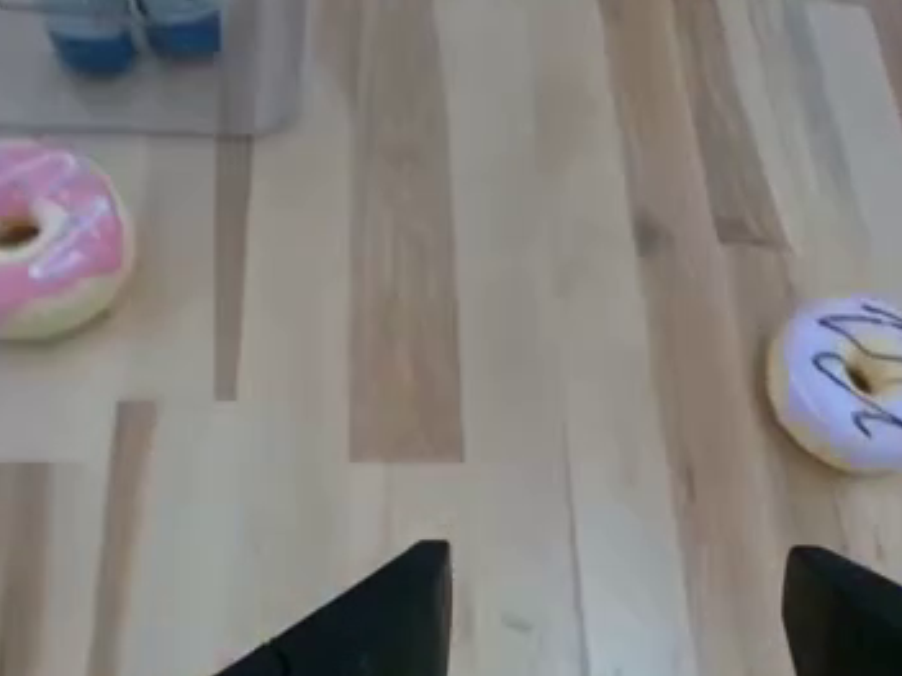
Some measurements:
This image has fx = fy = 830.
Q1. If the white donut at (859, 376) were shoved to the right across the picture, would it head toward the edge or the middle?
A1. The edge

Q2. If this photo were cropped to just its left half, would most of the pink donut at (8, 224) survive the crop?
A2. Yes

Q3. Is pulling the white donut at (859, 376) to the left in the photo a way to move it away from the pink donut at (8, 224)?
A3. No

